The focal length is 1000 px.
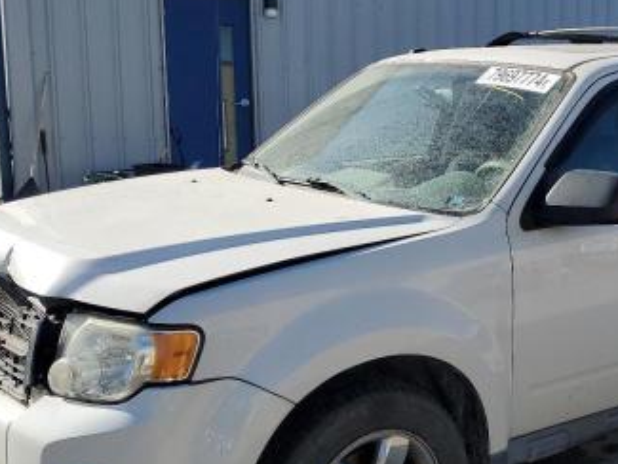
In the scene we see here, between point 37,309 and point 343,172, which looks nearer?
point 37,309

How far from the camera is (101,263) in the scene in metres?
2.88

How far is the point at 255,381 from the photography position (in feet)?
8.98

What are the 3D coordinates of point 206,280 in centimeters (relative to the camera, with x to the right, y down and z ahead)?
(-28, 13, 276)

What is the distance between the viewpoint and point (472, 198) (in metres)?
3.40

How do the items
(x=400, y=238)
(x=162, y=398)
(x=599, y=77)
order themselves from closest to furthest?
(x=162, y=398), (x=400, y=238), (x=599, y=77)

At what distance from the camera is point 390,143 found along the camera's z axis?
12.8 ft

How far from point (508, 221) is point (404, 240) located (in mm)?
427

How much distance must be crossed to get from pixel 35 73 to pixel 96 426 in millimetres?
7817

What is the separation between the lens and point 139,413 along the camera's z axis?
2642 millimetres

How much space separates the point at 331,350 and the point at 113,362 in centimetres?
61

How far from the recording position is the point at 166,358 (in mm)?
2666

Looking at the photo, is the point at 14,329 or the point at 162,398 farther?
the point at 14,329

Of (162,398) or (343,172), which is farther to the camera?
(343,172)

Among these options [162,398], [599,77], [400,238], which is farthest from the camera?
[599,77]

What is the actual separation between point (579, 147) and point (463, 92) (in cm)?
56

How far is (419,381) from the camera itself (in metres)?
3.26

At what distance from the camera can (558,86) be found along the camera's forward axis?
3705 millimetres

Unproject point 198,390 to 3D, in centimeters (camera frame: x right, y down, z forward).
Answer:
(-29, 42, 267)

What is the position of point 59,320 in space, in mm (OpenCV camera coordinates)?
(-707, 255, 2907)

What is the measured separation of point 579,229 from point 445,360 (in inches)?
29.6

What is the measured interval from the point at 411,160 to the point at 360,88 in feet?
2.91

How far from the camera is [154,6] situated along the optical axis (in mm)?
10514
